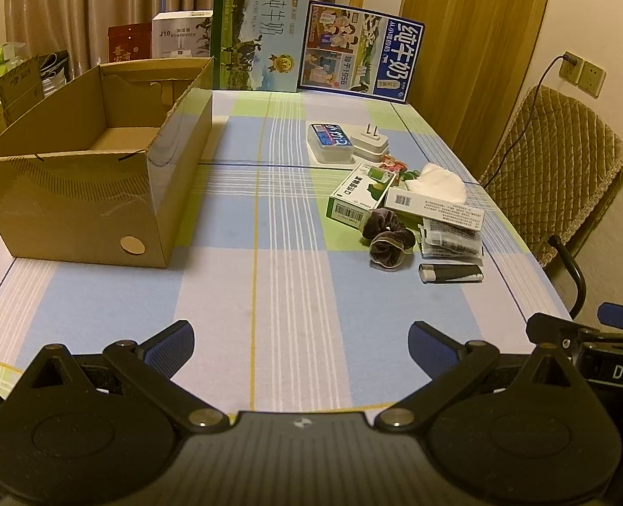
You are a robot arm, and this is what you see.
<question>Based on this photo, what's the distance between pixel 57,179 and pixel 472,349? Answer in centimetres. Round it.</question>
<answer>30 centimetres</answer>
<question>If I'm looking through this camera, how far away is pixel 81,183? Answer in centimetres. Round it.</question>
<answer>22 centimetres</answer>
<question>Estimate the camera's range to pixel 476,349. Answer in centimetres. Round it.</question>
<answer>9 centimetres</answer>
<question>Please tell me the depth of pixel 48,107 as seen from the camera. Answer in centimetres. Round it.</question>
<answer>30 centimetres</answer>
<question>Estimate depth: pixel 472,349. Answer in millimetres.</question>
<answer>89 millimetres</answer>
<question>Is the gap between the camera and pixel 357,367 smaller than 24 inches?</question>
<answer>yes</answer>
